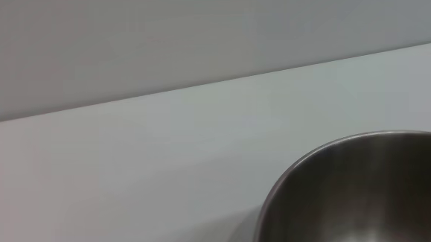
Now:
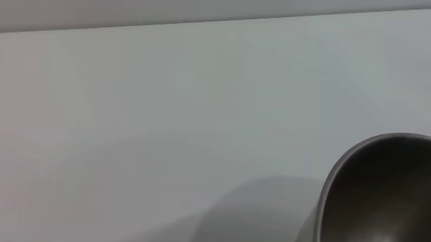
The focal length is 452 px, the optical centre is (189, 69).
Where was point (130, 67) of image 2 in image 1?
[306, 97]
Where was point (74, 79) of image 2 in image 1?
[263, 111]
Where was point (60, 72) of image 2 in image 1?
[252, 107]
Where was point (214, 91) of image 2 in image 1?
[384, 109]
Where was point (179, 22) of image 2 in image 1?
[341, 56]
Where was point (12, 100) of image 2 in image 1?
[223, 129]
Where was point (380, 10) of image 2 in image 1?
out of view
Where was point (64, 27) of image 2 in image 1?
[248, 74]
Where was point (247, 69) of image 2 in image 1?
[413, 87]
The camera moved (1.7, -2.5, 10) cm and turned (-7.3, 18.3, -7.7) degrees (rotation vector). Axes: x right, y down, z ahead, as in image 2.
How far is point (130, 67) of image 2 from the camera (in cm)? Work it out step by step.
Match in image 1: (306, 97)
Lens distortion: small
Corrected for the turn = (306, 97) rotated by (7.3, -18.3, 7.7) degrees = (158, 44)
Shift in x = 158 − 130 = 28 px
Pixels from centre = 158 − 189 = -31 px
Depth = (focal length × move right − pixels from centre × move ahead) / shift = (452 × 1.7 − (-31) × 10) / 28 = (768.4 − (-310)) / 28 = 1078.4 / 28 = 38.5 cm
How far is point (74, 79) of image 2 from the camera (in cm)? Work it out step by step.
Match in image 1: (263, 111)
Lens distortion: small
Corrected for the turn = (263, 111) rotated by (7.3, -18.3, 7.7) degrees = (115, 53)
Shift in x = 115 − 74 = 41 px
Pixels from centre = 115 − 189 = -74 px
Depth = (focal length × move right − pixels from centre × move ahead) / shift = (452 × 1.7 − (-74) × 10) / 41 = (768.4 − (-740)) / 41 = 1508.4 / 41 = 36.8 cm
